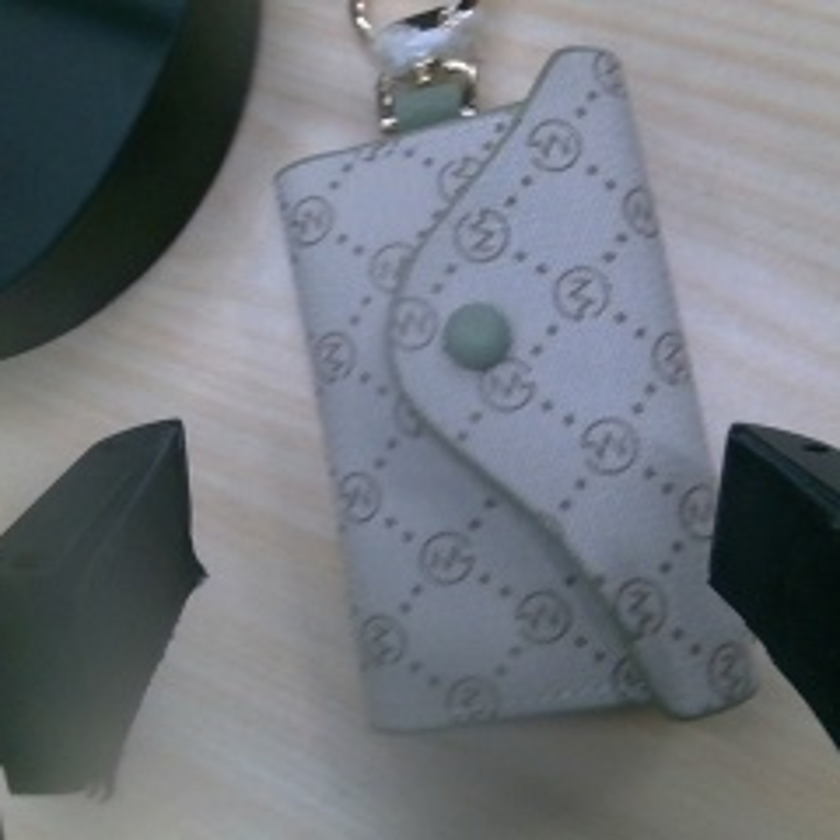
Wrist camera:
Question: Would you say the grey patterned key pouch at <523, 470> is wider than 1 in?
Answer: yes

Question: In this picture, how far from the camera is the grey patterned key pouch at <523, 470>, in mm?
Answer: 116

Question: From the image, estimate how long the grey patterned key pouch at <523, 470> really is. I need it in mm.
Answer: 100

